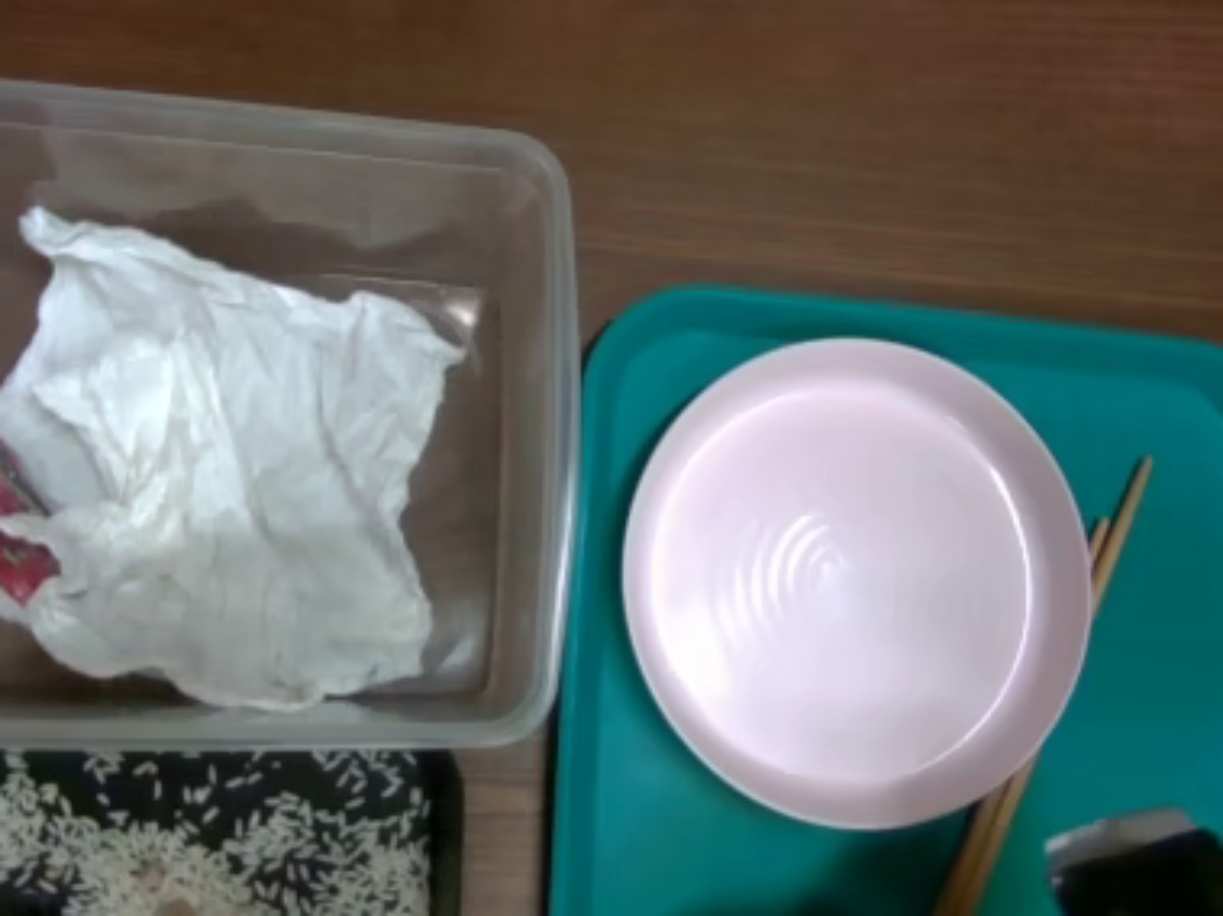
Q1. I'm curious how wide the plate seen at (853, 566) is.
A1. I'd estimate 186mm.

Q2. Could you work out the distance between the white napkin seen at (214, 404) and the plate seen at (853, 566)?
A2. Roughly 250mm in a straight line.

